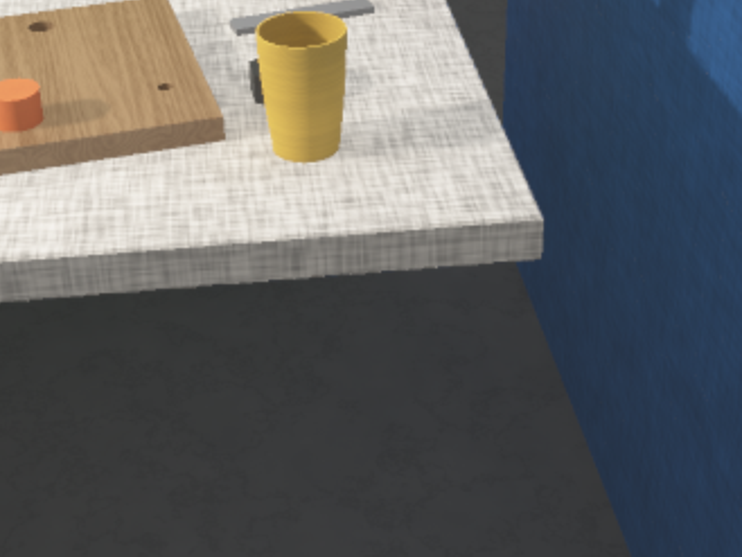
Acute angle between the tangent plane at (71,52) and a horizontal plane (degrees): 0
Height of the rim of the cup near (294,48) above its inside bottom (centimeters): 7
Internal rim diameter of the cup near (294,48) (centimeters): 5
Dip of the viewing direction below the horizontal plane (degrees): 34
